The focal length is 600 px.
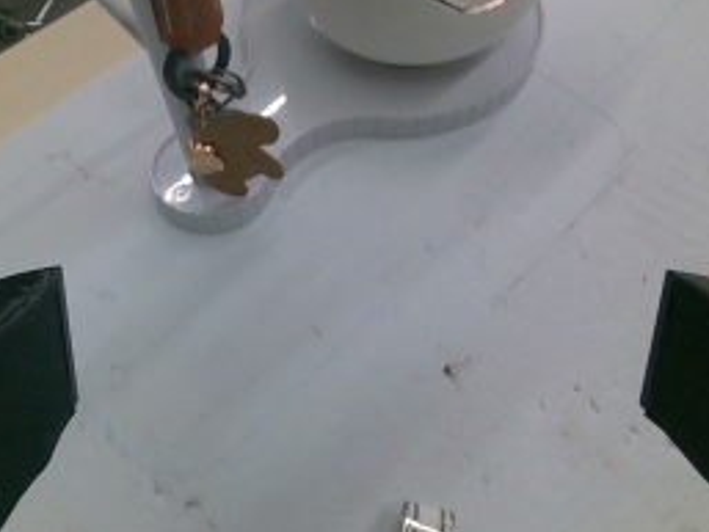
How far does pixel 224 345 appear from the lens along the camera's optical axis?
25.4cm

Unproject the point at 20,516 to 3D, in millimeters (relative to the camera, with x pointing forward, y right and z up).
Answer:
(218, -128, -96)

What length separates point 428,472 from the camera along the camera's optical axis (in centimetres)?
23.5

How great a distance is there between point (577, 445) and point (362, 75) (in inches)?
7.87

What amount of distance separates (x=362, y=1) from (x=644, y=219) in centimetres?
16.6

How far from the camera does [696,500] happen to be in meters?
0.237

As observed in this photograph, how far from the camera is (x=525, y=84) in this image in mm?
333

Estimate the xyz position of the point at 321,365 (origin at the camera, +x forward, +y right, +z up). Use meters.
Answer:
(0.253, -0.015, -0.042)

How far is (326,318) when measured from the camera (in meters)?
0.263

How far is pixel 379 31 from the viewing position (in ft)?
0.882

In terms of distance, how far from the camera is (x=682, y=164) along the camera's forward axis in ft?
1.022

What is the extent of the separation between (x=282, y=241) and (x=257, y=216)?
1.8 centimetres

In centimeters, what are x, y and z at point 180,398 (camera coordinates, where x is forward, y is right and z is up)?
(24.3, -7.2, -5.5)

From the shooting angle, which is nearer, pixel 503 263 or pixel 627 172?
pixel 503 263

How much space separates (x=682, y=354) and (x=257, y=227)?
0.701ft

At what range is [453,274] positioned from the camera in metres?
0.276

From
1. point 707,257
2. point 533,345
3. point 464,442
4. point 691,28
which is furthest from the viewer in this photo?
point 691,28

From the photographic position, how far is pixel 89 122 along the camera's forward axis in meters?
0.307

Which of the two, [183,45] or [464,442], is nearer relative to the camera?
[183,45]

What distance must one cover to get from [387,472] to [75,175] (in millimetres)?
207

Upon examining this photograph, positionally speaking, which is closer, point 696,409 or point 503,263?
point 696,409

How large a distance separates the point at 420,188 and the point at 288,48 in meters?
0.106

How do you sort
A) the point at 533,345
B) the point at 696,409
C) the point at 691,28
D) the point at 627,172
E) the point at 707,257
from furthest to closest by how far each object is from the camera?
the point at 691,28 → the point at 627,172 → the point at 707,257 → the point at 533,345 → the point at 696,409
